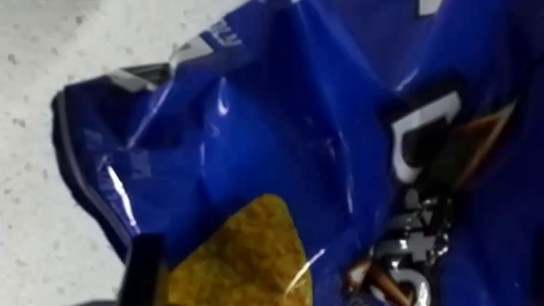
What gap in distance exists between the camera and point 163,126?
0.160 metres

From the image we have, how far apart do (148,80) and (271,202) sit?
1.63 inches

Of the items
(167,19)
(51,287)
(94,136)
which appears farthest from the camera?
(51,287)

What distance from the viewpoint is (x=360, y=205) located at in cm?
16.6

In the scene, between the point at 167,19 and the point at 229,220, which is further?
the point at 167,19

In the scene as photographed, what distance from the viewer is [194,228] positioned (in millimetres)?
163

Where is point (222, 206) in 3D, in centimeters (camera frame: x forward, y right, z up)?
(16.4, -1.2, -1.3)

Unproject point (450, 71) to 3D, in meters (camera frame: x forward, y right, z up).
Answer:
(0.160, 0.040, 0.018)

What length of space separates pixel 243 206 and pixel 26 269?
0.349ft

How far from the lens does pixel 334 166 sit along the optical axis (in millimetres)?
163

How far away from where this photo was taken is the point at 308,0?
16.1cm

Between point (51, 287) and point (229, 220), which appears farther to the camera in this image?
point (51, 287)

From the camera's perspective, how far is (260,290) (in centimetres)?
16.7

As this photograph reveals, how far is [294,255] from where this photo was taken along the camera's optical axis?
0.545 feet

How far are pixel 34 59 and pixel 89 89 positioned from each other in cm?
6.2

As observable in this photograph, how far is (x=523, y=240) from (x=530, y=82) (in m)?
0.036

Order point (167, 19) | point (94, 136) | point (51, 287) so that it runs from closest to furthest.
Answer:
1. point (94, 136)
2. point (167, 19)
3. point (51, 287)

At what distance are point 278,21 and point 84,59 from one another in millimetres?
69

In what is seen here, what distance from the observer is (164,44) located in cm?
20.0

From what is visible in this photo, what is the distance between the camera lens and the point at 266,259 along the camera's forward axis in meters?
0.166

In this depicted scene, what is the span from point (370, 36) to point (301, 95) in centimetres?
2.0

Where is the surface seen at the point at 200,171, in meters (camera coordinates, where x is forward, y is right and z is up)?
(0.163, -0.017, -0.005)
